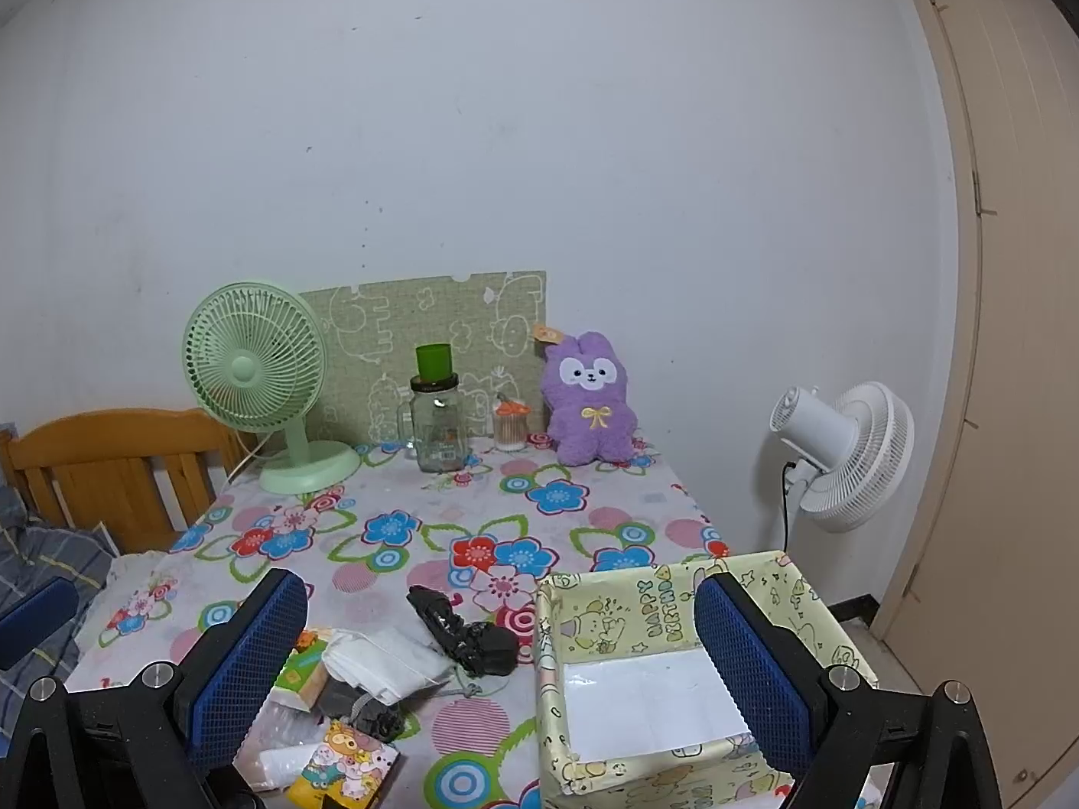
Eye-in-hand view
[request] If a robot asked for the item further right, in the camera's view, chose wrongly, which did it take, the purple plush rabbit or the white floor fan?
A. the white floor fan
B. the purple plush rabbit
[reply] B
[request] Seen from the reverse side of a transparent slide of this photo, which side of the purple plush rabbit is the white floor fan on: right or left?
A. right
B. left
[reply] B
